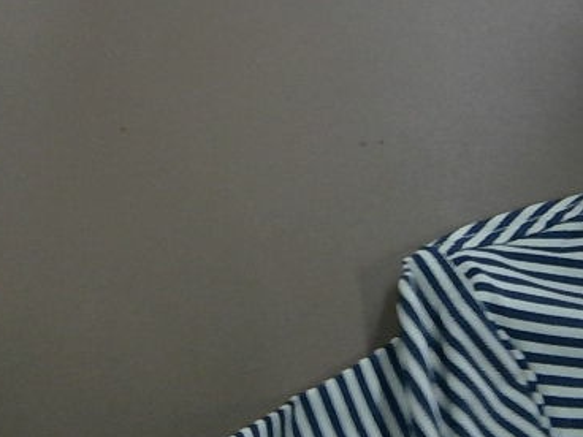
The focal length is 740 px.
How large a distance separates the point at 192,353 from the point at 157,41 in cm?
13.2

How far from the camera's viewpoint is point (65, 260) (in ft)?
0.816

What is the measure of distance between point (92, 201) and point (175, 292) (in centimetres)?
4.6

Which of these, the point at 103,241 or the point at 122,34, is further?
the point at 122,34

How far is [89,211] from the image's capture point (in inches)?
10.16

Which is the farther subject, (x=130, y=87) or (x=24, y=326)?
(x=130, y=87)

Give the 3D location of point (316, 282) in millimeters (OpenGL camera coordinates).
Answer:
(8, -21, -250)

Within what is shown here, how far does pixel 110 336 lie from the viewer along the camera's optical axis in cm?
23.7

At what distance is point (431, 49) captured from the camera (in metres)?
0.304

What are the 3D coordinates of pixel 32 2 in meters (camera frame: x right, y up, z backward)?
(-0.108, 0.090, -0.303)

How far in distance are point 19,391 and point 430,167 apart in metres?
0.159

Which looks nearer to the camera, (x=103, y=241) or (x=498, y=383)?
(x=498, y=383)

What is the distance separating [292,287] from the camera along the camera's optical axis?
24.9cm

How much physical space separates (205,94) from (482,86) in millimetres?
112

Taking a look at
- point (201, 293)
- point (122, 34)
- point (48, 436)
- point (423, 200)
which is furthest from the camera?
point (122, 34)

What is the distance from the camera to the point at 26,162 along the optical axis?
266 mm

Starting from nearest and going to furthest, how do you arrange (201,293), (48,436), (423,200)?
1. (48,436)
2. (201,293)
3. (423,200)

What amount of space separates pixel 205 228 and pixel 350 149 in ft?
0.207

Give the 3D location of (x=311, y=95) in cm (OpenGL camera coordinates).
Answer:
(0.8, 4.9, -28.9)

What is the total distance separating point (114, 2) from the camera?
12.06 inches

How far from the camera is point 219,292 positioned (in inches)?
9.71

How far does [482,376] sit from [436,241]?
0.049 m

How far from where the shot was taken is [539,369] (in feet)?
0.770
